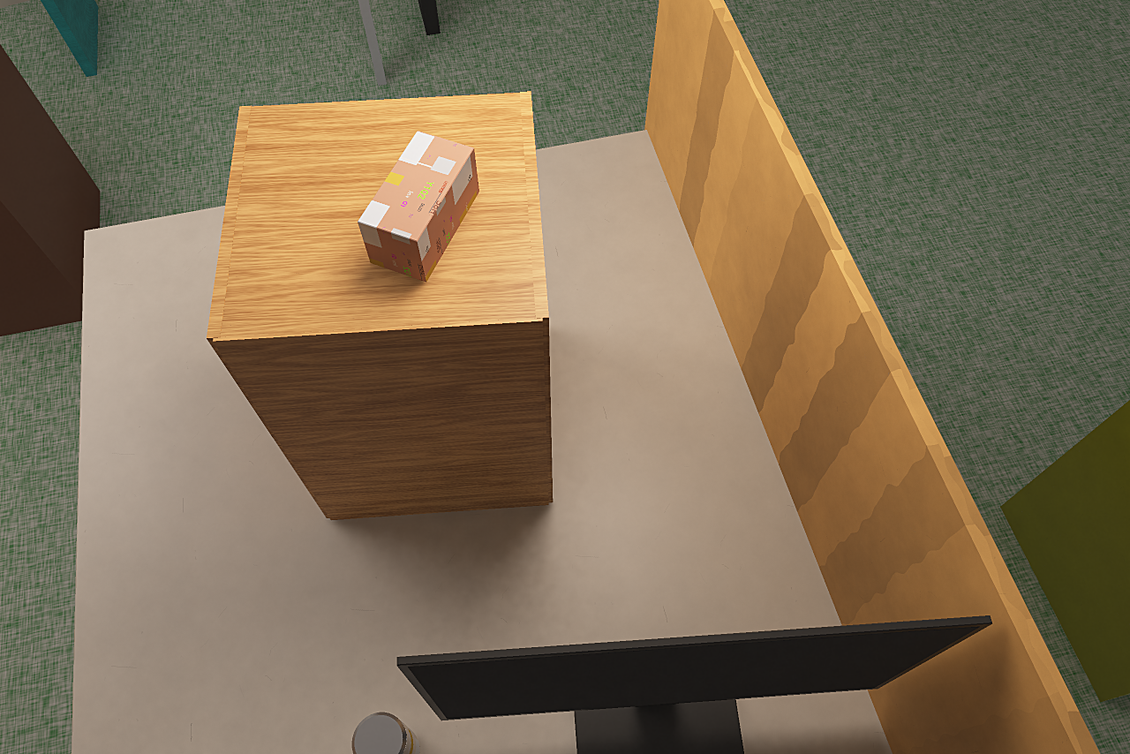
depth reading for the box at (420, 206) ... 87.2 cm
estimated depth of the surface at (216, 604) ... 126.4 cm
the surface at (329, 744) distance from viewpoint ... 117.3 cm
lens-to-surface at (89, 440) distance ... 138.9 cm
